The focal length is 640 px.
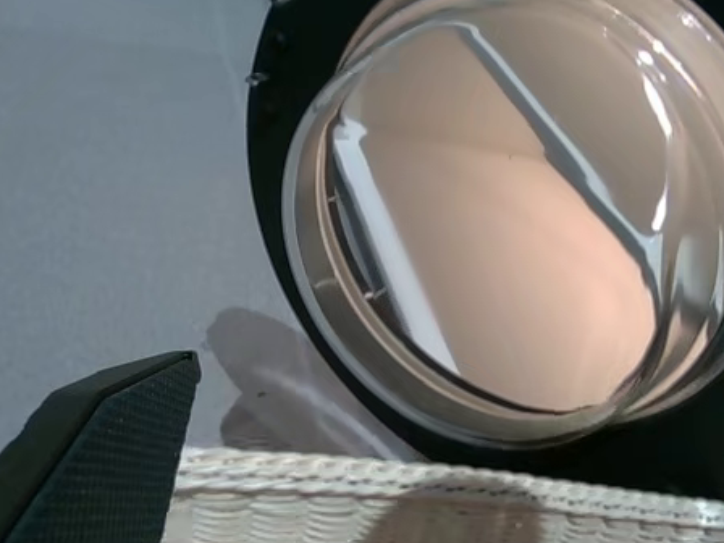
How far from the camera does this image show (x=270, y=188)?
0.482 m

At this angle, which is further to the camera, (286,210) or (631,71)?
(286,210)

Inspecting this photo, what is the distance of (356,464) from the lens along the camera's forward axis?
0.287m

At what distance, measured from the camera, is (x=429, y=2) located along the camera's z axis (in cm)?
33.1

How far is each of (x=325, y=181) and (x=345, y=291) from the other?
76 millimetres

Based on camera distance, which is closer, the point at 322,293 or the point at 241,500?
the point at 241,500

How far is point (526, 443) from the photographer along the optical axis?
15.26 inches

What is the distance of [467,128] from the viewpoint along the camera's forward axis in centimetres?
33.7

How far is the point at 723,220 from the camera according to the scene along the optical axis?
28.0cm

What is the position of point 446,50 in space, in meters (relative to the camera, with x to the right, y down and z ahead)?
(0.043, -0.112, 0.324)

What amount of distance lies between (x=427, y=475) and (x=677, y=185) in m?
0.179

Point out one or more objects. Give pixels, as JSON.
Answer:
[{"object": "glass porthole door", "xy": [529, 193]}]

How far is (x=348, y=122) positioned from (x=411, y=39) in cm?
6.3

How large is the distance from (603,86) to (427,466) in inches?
7.72

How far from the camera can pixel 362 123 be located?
1.214 ft

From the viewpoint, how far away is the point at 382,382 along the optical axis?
0.428m

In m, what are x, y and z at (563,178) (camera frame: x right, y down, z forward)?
(0.102, -0.047, 0.317)
